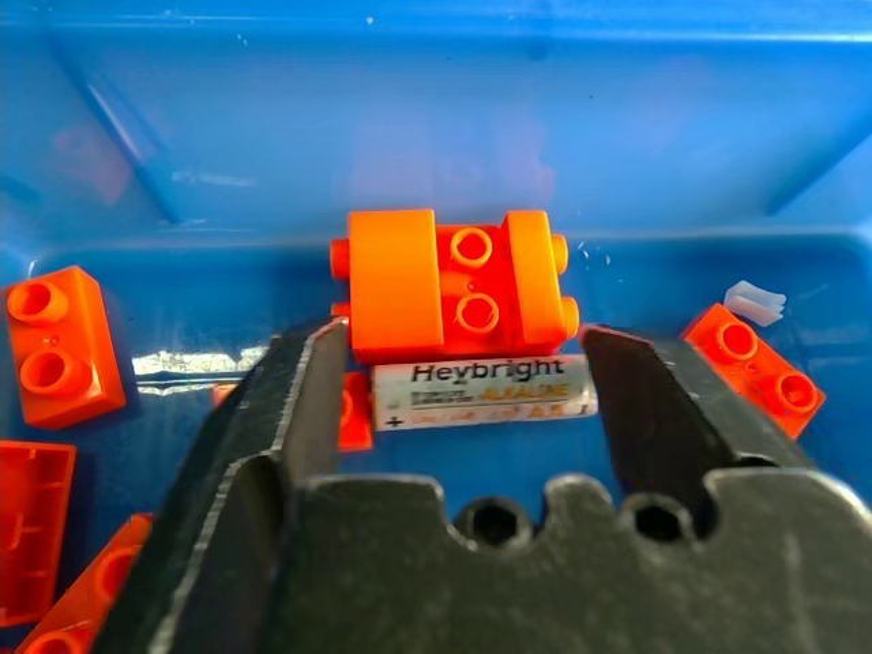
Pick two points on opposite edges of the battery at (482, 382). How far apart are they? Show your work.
Physical span ≈ 1.4 cm
Opposite edges: (481, 360), (485, 423)
Apparent span = √((485 − 481)² + (423 − 360)²) = 63 px
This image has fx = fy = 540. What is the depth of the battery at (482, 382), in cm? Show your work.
Distance = focal length × physical span ÷ apparent span = 540 × 1.4 ÷ 63 = 12.0 cm
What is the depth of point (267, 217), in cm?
12.3
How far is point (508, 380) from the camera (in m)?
0.115
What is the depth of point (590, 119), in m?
0.098
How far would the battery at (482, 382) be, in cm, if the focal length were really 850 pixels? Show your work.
Distance = focal length × physical span ÷ apparent span = 850 × 1.4 ÷ 63 = 18.9 cm
